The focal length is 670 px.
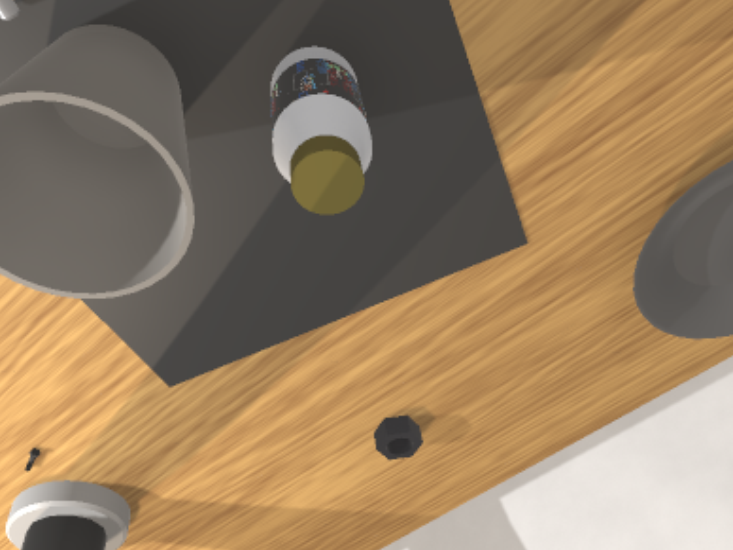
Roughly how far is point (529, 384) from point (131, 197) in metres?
0.328

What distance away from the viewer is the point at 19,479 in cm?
51.4

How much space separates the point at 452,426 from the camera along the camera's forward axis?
536 mm

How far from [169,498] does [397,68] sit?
1.302 feet

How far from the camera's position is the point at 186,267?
407mm

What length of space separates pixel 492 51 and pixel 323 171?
13.0 cm

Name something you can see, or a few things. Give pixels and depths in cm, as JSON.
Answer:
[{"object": "bottle", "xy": [320, 129], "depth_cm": 28.0}, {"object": "cup", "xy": [74, 169], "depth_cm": 32.9}, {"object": "nut", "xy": [397, 445], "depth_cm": 53.0}]

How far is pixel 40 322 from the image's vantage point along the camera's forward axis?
1.383 ft

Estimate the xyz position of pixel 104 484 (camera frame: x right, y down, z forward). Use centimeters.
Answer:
(-20.7, 16.7, 53.0)

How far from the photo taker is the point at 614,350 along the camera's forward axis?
50.2 cm

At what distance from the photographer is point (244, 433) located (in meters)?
0.511

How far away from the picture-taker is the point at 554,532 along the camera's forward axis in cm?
60.1

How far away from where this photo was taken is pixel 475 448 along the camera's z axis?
0.559m

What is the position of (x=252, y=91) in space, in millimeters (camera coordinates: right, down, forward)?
(-57, -91, 345)
